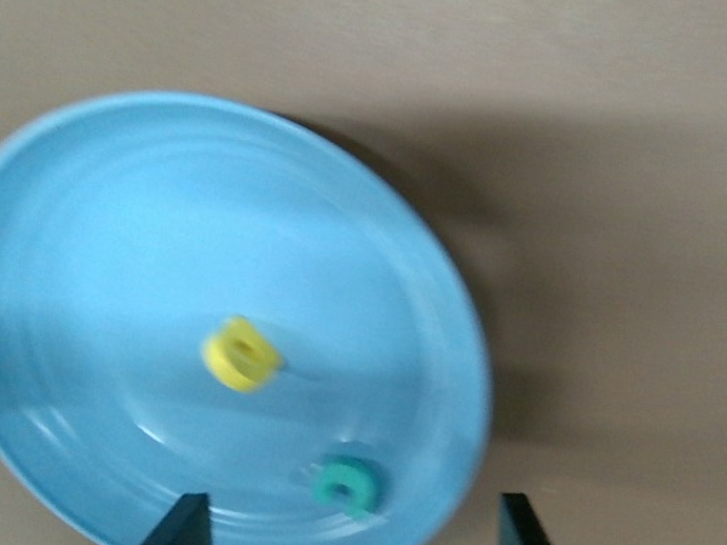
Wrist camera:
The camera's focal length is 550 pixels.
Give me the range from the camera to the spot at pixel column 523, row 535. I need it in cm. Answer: 12.2 centimetres
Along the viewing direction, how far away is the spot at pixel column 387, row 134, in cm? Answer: 18.2 centimetres
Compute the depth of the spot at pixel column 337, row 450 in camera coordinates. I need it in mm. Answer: 223 millimetres
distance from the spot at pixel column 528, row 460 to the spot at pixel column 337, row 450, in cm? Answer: 7.7 centimetres
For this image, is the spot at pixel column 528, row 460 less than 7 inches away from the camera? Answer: nope
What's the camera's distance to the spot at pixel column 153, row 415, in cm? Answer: 23.3 centimetres
